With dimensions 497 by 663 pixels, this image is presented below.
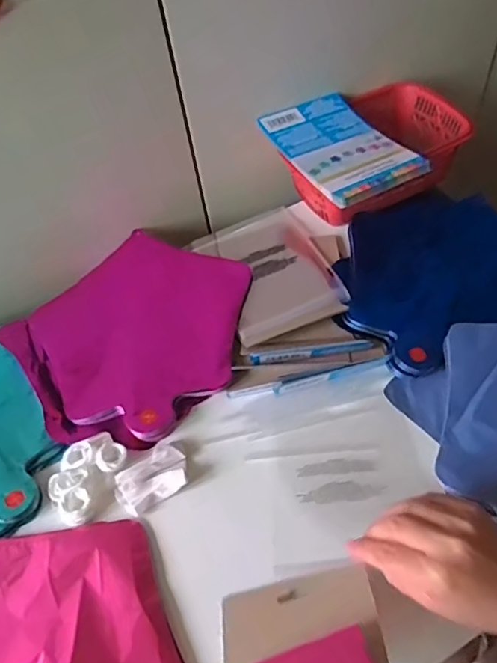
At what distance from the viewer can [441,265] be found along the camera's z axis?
57.2 cm

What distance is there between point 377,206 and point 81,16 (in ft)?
1.373

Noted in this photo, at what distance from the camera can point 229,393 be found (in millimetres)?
509

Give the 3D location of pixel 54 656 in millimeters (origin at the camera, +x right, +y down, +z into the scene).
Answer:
(-142, 239, 380)

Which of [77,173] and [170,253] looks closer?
[170,253]

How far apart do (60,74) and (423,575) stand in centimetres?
67.3

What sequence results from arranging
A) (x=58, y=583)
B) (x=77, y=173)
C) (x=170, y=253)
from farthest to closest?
(x=77, y=173) → (x=170, y=253) → (x=58, y=583)

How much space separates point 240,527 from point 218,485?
0.042 metres

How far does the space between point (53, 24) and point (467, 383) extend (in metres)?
0.620

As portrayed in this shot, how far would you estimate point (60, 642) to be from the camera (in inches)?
15.22

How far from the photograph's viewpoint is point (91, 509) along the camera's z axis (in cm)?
45.0

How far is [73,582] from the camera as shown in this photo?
415 mm

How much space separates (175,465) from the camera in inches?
18.24

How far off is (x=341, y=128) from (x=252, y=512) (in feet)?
1.469

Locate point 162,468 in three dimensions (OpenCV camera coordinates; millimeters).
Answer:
(-76, 122, 461)

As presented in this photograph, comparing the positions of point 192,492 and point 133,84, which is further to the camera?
point 133,84

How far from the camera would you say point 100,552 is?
428 mm

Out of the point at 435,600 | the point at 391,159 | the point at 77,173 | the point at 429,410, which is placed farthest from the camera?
the point at 77,173

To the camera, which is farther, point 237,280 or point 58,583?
point 237,280

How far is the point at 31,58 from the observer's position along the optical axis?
650 mm

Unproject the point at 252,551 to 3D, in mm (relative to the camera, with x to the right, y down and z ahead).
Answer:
(3, 180, 421)

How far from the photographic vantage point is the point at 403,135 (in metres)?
0.725

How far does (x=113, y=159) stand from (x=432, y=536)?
23.59 inches
